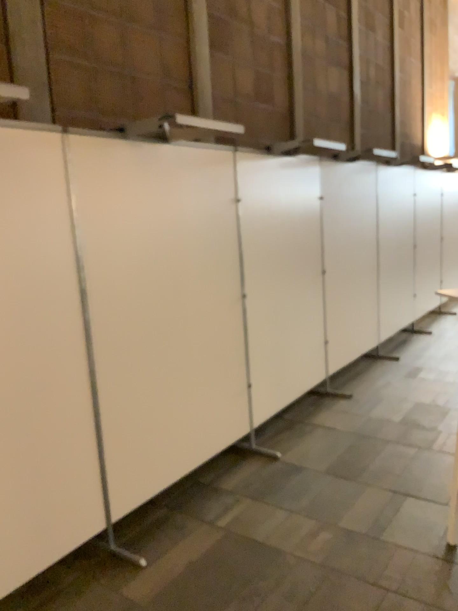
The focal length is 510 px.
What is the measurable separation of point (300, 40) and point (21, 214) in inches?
129

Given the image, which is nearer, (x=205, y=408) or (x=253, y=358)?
(x=205, y=408)

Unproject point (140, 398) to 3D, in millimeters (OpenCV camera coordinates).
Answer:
(-442, 505, 2602)

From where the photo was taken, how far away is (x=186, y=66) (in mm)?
3145

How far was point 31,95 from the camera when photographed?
2264 mm

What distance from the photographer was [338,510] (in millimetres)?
2664

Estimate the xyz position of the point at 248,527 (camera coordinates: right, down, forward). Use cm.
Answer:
(10, 114, 257)

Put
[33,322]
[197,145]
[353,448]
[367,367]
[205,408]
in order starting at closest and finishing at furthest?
[33,322] < [197,145] < [205,408] < [353,448] < [367,367]

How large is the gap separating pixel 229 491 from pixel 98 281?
1.42m

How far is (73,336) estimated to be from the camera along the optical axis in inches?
88.2

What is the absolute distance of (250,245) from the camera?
11.0 ft

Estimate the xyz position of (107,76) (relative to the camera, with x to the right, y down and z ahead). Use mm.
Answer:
(-618, -1139, 2635)

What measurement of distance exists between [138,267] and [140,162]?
1.69 ft

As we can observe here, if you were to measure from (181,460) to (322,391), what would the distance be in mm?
1850

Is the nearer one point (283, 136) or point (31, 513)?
point (31, 513)

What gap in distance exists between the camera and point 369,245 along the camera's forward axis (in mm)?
4961

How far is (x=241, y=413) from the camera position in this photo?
3354 mm

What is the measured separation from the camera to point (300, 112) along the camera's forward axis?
14.4 ft

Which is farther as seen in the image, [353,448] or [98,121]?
[353,448]

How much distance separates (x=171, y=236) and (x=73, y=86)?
2.82ft

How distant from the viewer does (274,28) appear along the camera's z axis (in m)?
3.96

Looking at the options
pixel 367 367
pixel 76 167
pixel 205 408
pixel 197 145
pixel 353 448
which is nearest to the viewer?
pixel 76 167

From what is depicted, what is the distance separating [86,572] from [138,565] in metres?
0.23
